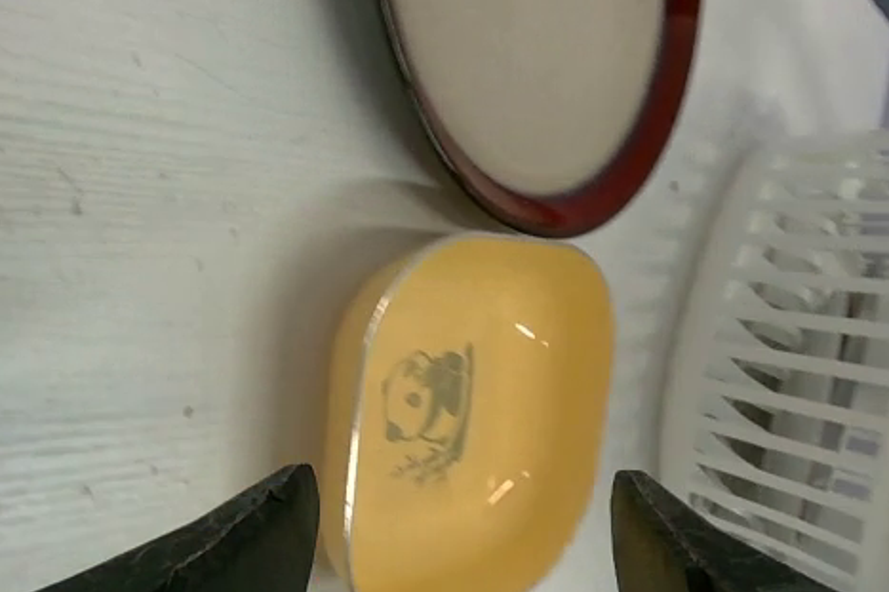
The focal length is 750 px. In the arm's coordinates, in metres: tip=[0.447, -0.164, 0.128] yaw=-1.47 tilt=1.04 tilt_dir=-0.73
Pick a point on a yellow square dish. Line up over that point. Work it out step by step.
Yellow square dish: at (474, 347)
Spot straight below the gripper: (179, 398)
Gap right in the image ~ 0.124 m
Gap up in the image ~ -0.003 m
Image right, in the arm's axes = (cos(yaw), sin(yaw)) = (cos(-1.47), sin(-1.47)) = (0.101, -0.995)
Image up, in the arm's axes = (-sin(yaw), cos(yaw)) = (0.995, 0.101)
Move = gap right * image right + gap up * image up = 0.124 * (0.101, -0.995) + (-0.003) * (0.995, 0.101) = (0.010, -0.124) m
New position = tip + move = (0.447, -0.164) + (0.010, -0.124) = (0.457, -0.288) m
Distance to move = sqrt(0.010**2 + (-0.124)**2) = 0.124 m
Lined up before the move (within 0.02 m)? 0.124 >= 0.02, so no
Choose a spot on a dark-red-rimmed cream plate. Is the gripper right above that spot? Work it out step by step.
Dark-red-rimmed cream plate: at (543, 50)
Spot straight below the gripper: (179, 398)
Gap right in the image ~ 0.163 m
Gap up in the image ~ 0.114 m
Image right, in the arm's axes = (cos(yaw), sin(yaw)) = (cos(-1.47), sin(-1.47)) = (0.101, -0.995)
Image up, in the arm's axes = (-sin(yaw), cos(yaw)) = (0.995, 0.101)
Move = gap right * image right + gap up * image up = 0.163 * (0.101, -0.995) + 0.114 * (0.995, 0.101) = (0.130, -0.151) m
New position = tip + move = (0.447, -0.164) + (0.130, -0.151) = (0.577, -0.315) m
Distance to move = sqrt(0.130**2 + (-0.151)**2) = 0.199 m
Lined up (within 0.02 m)? 0.199 >= 0.02, so no
